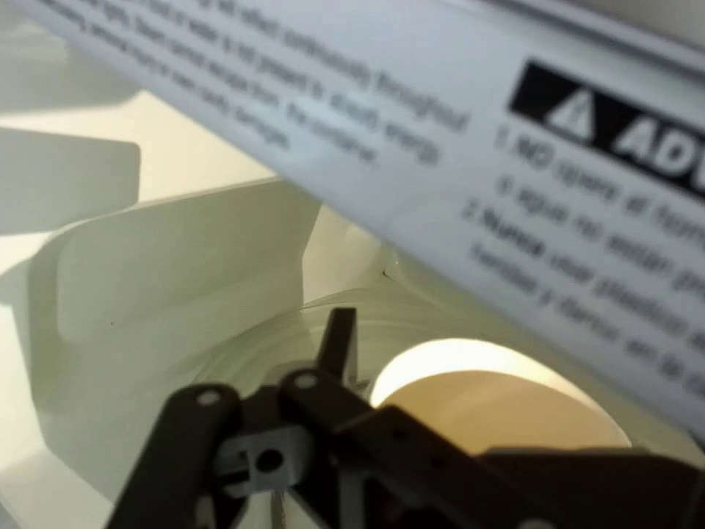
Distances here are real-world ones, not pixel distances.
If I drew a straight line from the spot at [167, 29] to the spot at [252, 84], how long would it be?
2.0cm
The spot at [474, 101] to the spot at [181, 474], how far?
7.2cm
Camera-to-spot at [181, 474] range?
8.9cm
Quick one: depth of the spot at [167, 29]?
8.9cm
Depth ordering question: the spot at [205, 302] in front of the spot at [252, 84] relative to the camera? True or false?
false
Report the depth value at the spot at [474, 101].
6.1cm
